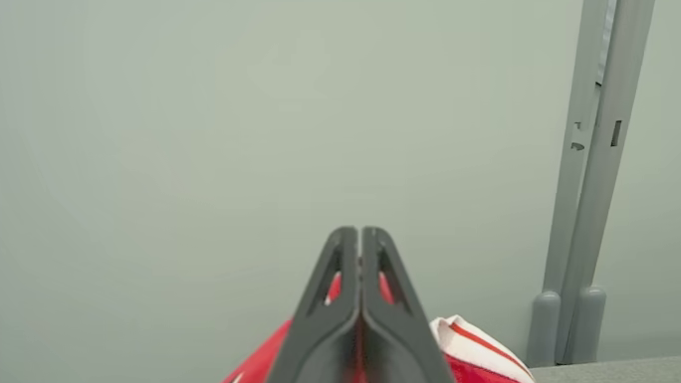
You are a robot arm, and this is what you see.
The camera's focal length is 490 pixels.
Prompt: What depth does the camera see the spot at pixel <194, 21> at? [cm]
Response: 54.5cm

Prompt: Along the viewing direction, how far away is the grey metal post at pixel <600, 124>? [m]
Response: 0.593m

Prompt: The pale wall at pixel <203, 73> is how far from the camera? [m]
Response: 0.568m

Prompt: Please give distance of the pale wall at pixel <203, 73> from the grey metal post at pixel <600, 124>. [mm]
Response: 479mm

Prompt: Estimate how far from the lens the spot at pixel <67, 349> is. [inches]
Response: 29.1in

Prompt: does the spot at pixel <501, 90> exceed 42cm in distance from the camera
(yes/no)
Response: yes

